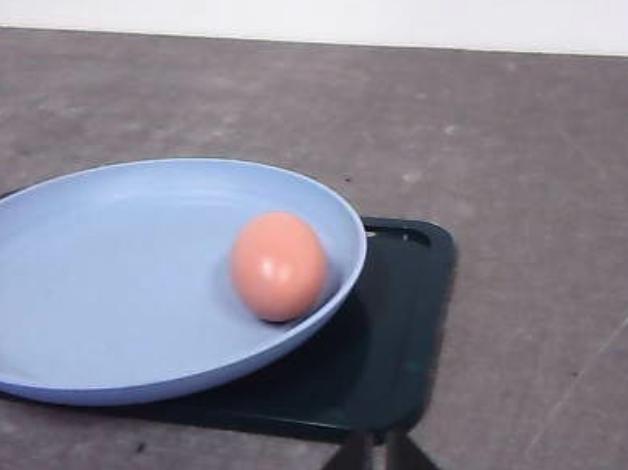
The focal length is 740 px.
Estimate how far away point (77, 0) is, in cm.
76.4
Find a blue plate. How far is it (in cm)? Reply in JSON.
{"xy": [85, 291], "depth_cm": 36.0}
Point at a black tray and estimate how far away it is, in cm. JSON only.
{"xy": [359, 377], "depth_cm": 31.2}
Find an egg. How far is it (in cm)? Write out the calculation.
Position in the image: (276, 260)
Edges: (235, 288), (321, 245)
Size in the image = sqrt((321 - 235)^2 + (288 - 245)^2) = 96 px
Real size ≈ 4.2 cm
Depth = focal length * real size / size in the image = 740 * 4.2 / 96 = 32.4 cm
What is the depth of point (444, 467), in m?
0.28
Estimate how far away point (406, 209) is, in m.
0.45
